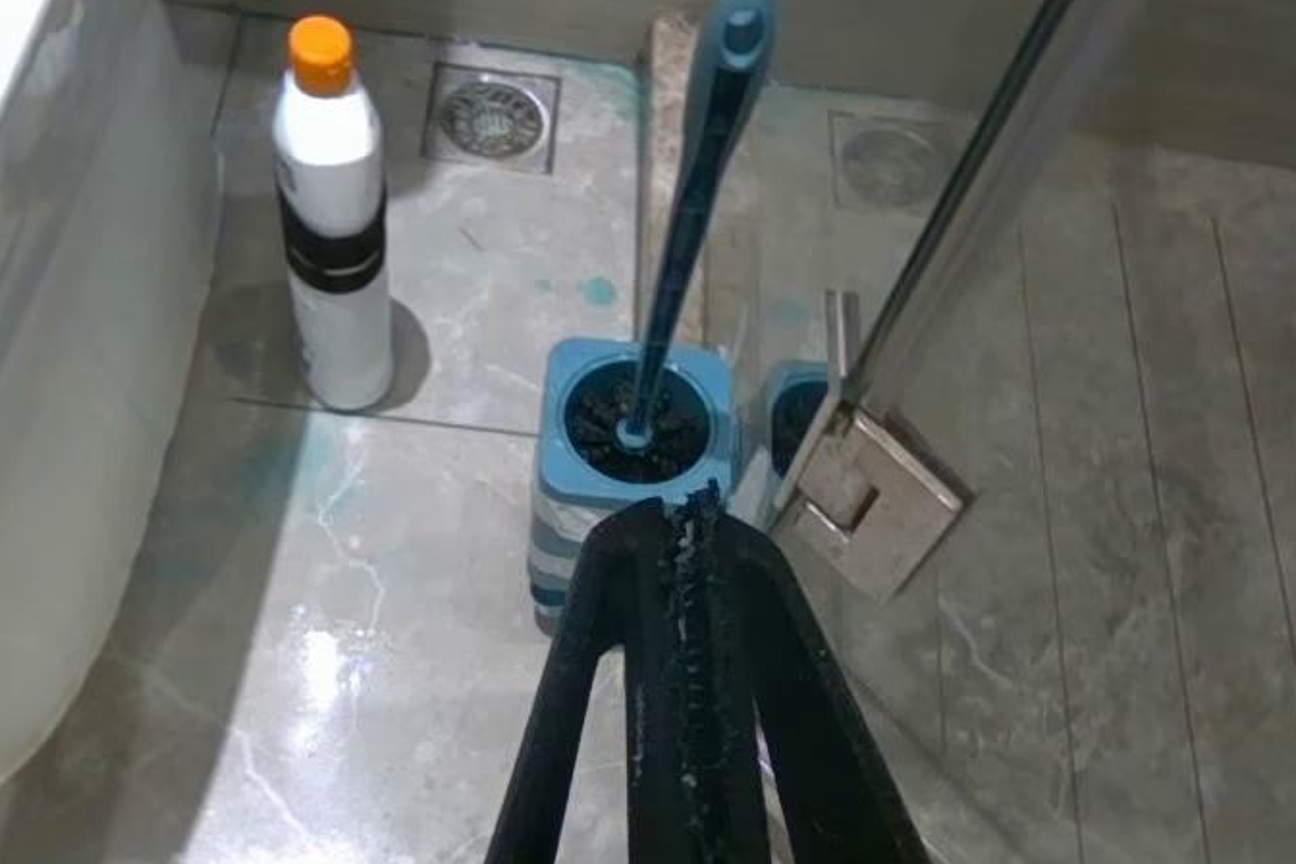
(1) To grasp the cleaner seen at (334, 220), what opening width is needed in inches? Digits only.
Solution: 2.3
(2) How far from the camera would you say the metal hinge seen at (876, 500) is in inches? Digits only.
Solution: 19.5
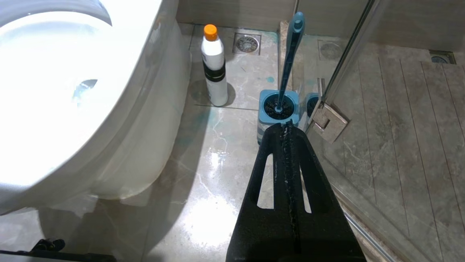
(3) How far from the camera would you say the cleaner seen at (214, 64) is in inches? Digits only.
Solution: 26.5
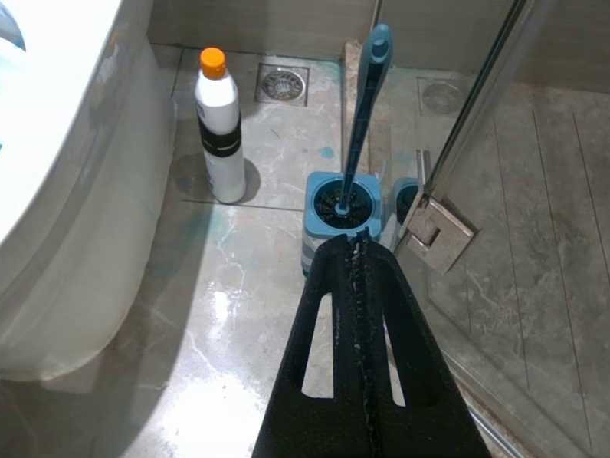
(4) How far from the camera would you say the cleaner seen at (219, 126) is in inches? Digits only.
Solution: 26.8
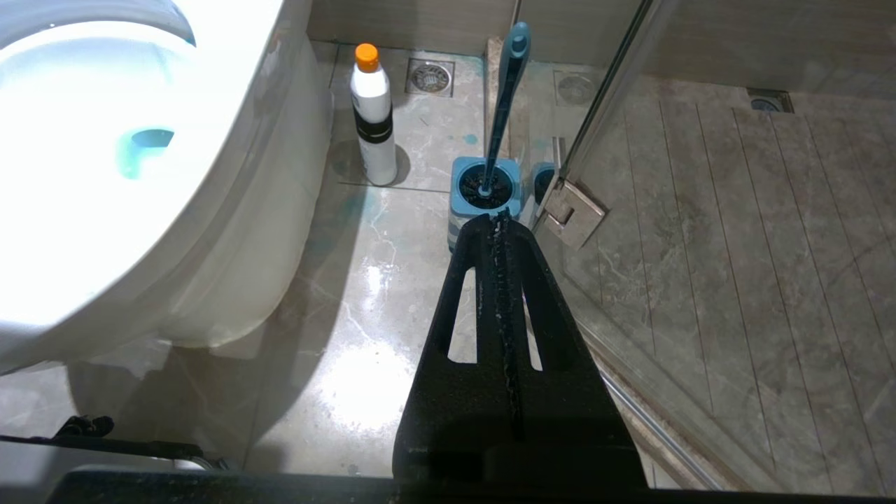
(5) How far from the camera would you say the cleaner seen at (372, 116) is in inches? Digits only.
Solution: 26.8
